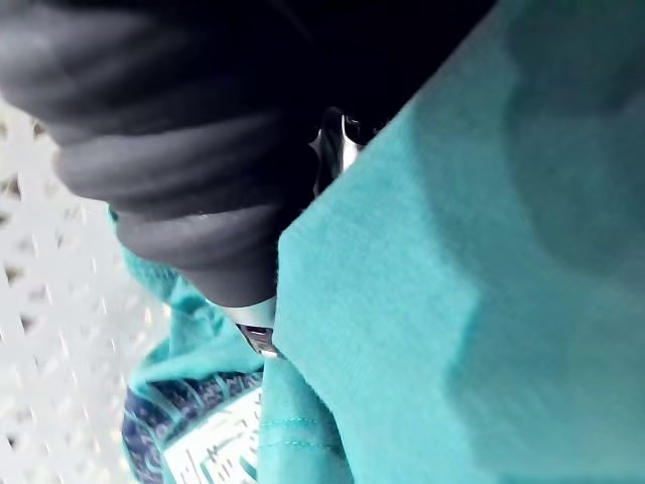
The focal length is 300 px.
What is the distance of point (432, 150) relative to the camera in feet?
0.141

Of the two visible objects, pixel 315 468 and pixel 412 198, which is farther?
pixel 315 468

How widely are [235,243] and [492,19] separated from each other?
51 mm

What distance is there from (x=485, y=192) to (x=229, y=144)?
0.041 metres

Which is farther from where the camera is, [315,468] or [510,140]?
[315,468]

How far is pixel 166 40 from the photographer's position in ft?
0.139

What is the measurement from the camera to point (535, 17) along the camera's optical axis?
36mm

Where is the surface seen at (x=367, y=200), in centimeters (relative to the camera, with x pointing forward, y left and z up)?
(4.7, -0.8, 0.8)

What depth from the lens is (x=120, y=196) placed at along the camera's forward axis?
5.4cm

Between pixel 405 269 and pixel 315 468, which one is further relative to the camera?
pixel 315 468

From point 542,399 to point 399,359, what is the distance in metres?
0.021

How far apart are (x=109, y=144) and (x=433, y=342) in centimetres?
6.1

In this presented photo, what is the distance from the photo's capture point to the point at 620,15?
3.3 cm

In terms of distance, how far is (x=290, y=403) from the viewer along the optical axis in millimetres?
81

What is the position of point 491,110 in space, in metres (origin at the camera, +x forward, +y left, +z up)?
(0.040, -0.023, 0.019)

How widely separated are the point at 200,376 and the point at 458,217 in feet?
0.373

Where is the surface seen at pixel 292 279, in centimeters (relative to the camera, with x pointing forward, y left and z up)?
(5.7, 0.4, -0.5)

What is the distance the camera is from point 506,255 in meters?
0.043

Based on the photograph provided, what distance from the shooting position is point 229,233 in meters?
0.058

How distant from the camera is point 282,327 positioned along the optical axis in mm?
64
